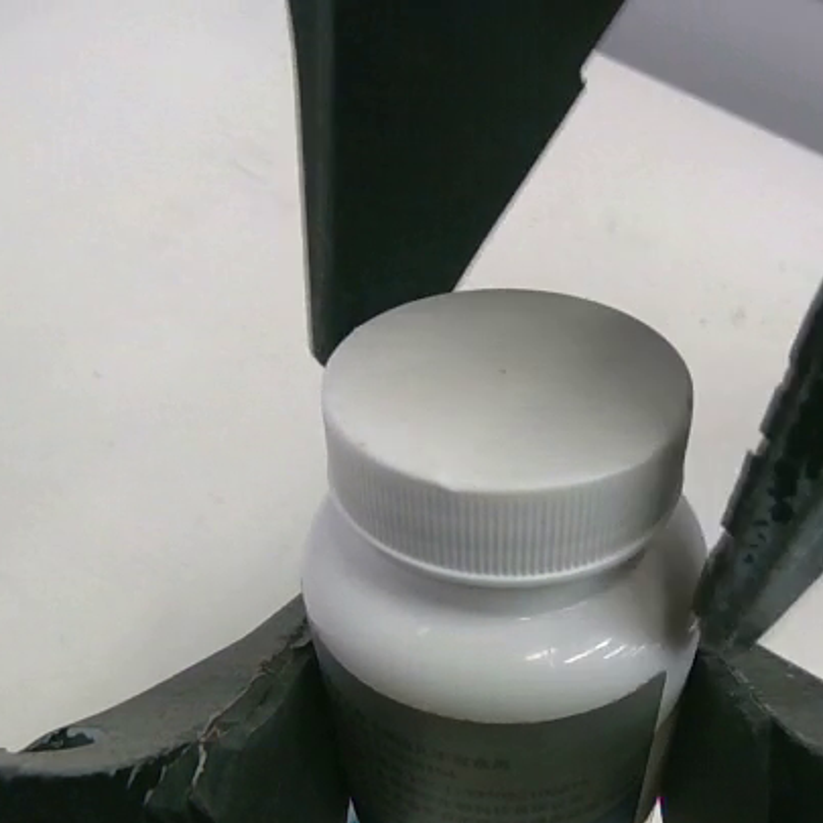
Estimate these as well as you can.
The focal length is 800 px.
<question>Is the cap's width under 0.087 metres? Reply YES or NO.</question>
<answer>YES</answer>
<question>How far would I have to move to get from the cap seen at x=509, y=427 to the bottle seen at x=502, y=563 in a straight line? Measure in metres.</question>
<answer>Approximately 0.013 metres</answer>
